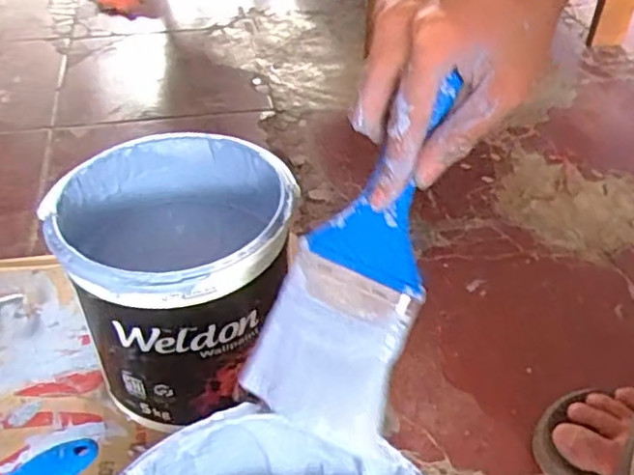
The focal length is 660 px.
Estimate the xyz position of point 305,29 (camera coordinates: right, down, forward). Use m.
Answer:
(-0.022, -0.407, 1.281)

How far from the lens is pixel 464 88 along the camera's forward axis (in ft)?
1.081

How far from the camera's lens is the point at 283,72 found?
44.43 inches

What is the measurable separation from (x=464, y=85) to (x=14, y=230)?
0.630 m

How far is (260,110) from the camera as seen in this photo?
101.3cm

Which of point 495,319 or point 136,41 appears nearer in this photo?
point 495,319

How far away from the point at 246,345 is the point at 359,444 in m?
0.185

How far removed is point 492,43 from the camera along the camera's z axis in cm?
30.8

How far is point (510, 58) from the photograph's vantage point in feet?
1.038

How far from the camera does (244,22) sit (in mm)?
1311

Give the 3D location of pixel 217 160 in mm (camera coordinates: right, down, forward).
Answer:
(-87, -67, 575)

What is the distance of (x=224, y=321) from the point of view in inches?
18.58

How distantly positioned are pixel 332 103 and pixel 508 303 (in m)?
0.473

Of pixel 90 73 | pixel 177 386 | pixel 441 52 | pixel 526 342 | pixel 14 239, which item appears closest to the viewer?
pixel 441 52

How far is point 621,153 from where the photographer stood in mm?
922

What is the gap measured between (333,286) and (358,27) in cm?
105.4

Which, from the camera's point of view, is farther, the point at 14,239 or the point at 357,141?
the point at 357,141

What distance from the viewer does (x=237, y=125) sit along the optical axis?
0.974m

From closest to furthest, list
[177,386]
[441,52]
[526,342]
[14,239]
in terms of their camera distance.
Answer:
[441,52] → [177,386] → [526,342] → [14,239]

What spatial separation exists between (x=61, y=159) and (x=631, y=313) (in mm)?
738

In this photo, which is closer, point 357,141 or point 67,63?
point 357,141

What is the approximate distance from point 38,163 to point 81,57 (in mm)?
371

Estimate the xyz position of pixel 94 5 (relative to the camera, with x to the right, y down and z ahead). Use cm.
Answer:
(-46.9, -48.9, 138.1)
